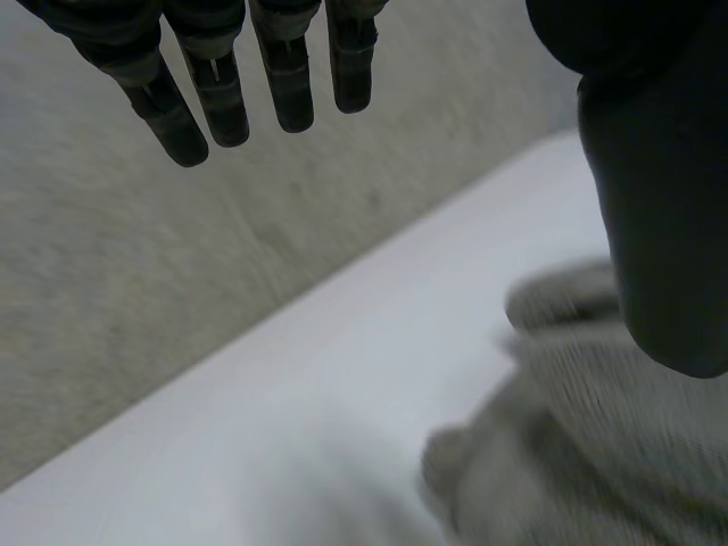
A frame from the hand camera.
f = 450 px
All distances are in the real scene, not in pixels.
> how far away is pixel [100, 132] from pixel [87, 125]
15 mm
> Which lies at the greater depth: pixel [233, 502] or pixel [100, 132]?
(1) pixel [233, 502]
(2) pixel [100, 132]
2
> Is the distance from the camera to pixel [299, 425] greater than the distance to pixel [87, 125]?
(1) Yes
(2) No
2
> How far back from the lens is pixel [108, 125]?
(1) 1036 mm
(2) 521 mm
2
